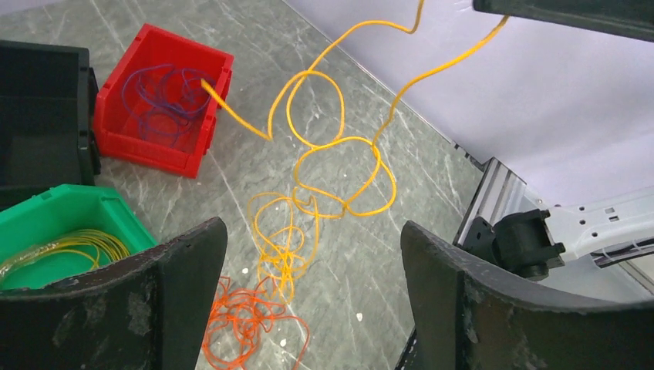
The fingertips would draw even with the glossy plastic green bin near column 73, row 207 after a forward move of 10.5 centimetres.
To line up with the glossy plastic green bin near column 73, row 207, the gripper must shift left.
